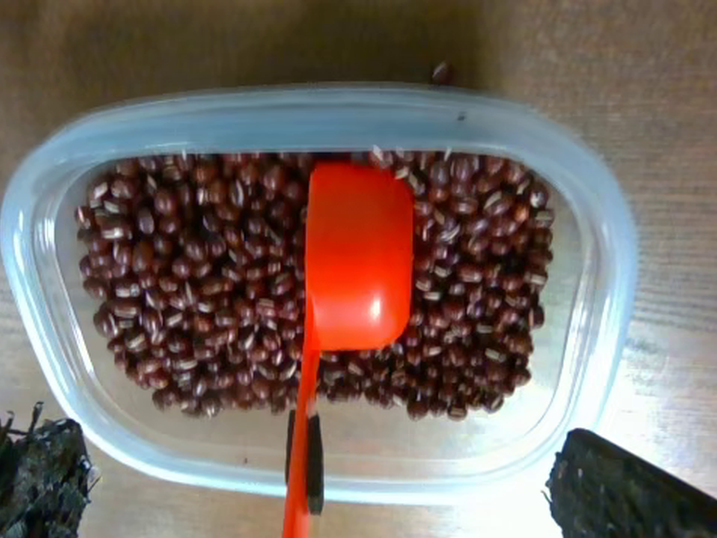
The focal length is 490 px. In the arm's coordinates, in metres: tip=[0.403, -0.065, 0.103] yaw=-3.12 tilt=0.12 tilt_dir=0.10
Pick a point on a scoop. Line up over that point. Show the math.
Scoop: at (359, 201)
Spot straight below the gripper: (347, 326)
Error right in the picture ≈ 0.002 m
Error up in the picture ≈ 0.033 m
Picture right, in the arm's axes = (cos(yaw), sin(yaw)) = (cos(-3.12), sin(-3.12)) = (-1.000, -0.022)
Picture up, in the arm's axes = (-sin(yaw), cos(yaw)) = (0.022, -1.000)
Move = error right × picture right + error up × picture up = 0.002 × (-1.000, -0.022) + 0.033 × (0.022, -1.000) = (-0.001, -0.033) m
New position = tip + move = (0.403, -0.065) + (-0.001, -0.033) = (0.402, -0.098) m
Distance to move = √((-0.001)² + (-0.033)²) = 0.033 m
Lined up to begin with (within 0.02 m)? 0.033 ≥ 0.02, so no
